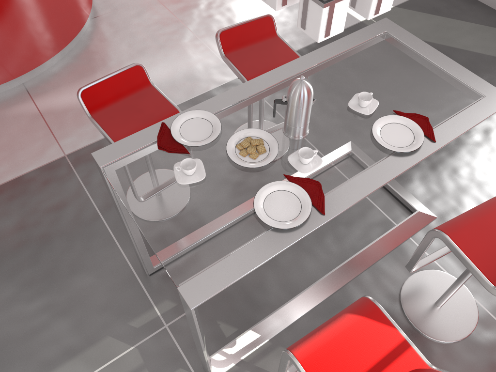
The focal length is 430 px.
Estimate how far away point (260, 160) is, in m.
1.750
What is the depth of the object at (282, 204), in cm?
159.1
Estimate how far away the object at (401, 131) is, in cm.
180.6
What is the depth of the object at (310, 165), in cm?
171.9
